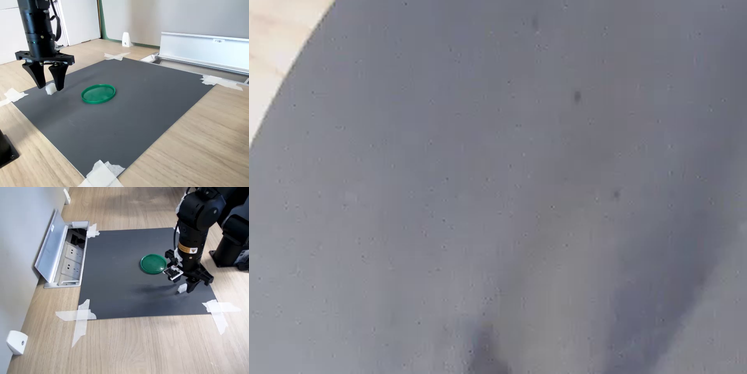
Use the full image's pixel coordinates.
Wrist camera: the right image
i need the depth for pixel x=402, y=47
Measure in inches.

3.5 inches.

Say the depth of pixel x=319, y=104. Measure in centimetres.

9.0 centimetres.

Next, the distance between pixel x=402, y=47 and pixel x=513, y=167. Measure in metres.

0.033 metres.

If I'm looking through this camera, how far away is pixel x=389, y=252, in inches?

3.5 inches.

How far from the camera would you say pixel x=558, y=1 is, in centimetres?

8.7 centimetres.

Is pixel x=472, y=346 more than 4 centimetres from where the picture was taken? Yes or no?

Yes.

